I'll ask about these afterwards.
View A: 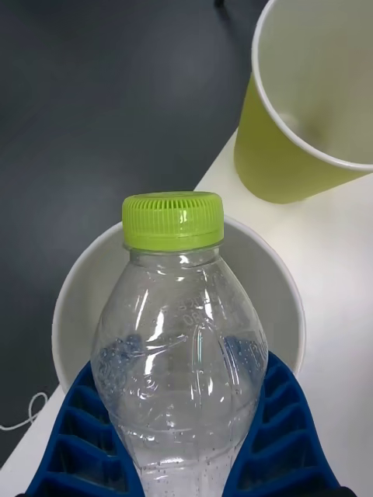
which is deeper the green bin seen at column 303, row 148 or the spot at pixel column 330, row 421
spot at pixel column 330, row 421
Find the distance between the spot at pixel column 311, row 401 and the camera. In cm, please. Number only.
46.8
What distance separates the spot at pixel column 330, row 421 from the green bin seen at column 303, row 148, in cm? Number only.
42.3
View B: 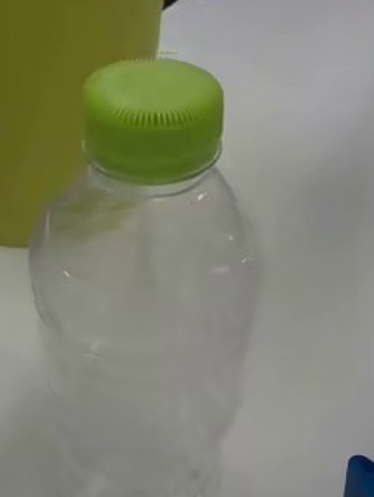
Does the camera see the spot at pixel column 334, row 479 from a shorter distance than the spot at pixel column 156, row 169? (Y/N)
N
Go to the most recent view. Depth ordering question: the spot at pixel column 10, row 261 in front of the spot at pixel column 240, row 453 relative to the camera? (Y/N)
N
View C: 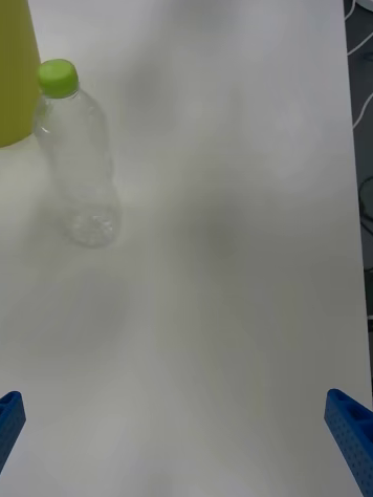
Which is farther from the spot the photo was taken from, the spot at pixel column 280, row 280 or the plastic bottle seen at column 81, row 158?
spot at pixel column 280, row 280
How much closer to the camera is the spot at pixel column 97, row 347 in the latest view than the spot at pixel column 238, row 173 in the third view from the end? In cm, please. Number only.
8.3
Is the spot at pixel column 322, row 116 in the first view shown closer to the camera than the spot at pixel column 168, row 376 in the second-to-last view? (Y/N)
N
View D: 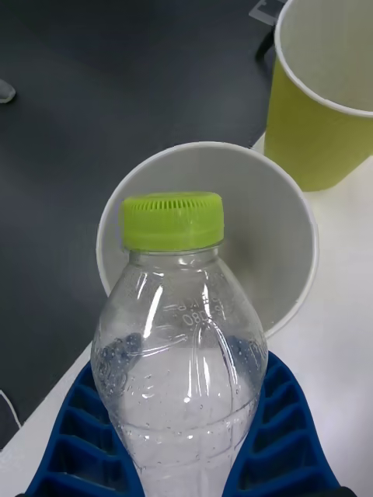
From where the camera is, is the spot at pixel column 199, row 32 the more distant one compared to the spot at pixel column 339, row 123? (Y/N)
Y
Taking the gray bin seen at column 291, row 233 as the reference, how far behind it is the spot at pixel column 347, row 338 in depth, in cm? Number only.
14.8
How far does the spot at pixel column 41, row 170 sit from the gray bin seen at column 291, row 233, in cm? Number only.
138.0
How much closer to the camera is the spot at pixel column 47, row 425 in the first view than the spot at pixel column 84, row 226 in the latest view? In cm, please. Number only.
87.5
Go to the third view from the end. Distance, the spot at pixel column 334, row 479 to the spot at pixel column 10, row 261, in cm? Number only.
23.6
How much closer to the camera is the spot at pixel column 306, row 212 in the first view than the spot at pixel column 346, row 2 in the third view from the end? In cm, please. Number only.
25.8
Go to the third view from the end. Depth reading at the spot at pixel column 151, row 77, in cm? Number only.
13.5
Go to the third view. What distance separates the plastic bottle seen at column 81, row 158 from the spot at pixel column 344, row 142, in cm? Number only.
38.3
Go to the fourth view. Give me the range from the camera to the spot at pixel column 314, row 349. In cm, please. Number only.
46.5
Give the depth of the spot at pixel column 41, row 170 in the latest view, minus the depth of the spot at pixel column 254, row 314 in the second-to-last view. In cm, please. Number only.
96.7
